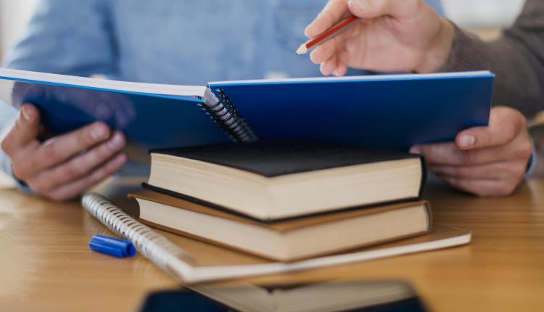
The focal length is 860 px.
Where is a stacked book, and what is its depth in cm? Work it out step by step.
Position in the image: (285, 196)
Opposite edges: (133, 194), (429, 204)
Apparent span = sqrt((429 - 133)^2 + (204 - 194)^2) = 296 px
Real span ≈ 20.3 cm
Depth = focal length * real span / apparent span = 860 * 20.3 / 296 = 59.0 cm
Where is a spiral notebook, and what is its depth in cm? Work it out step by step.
Position in the image: (238, 263)
Opposite edges: (84, 207), (467, 242)
Apparent span = sqrt((467 - 84)^2 + (242 - 207)^2) = 385 px
Real span ≈ 25.5 cm
Depth = focal length * real span / apparent span = 860 * 25.5 / 385 = 57.0 cm
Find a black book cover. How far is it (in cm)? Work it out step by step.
Position in the image: (285, 156)
Opposite edges: (150, 152), (422, 158)
Apparent span = sqrt((422 - 150)^2 + (158 - 152)^2) = 272 px
Real span ≈ 19.5 cm
Depth = focal length * real span / apparent span = 860 * 19.5 / 272 = 61.7 cm
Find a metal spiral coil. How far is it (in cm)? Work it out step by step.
Position in the image: (133, 232)
Opposite edges: (83, 197), (193, 261)
Apparent span = sqrt((193 - 83)^2 + (261 - 197)^2) = 127 px
Real span ≈ 9.0 cm
Depth = focal length * real span / apparent span = 860 * 9.0 / 127 = 60.9 cm
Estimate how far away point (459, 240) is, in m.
0.611
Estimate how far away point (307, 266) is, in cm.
55.0
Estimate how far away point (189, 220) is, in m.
0.615
